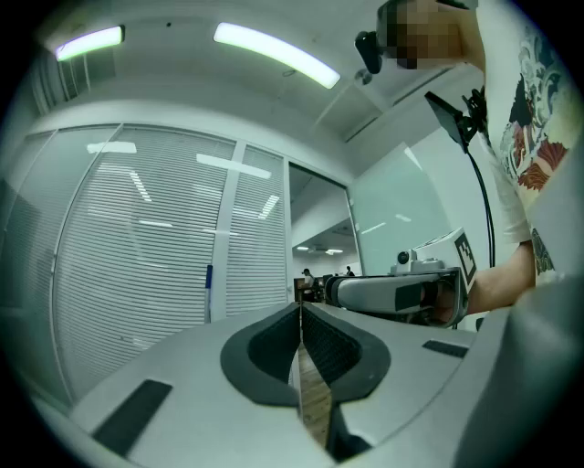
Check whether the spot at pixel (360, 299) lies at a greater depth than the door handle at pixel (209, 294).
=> no
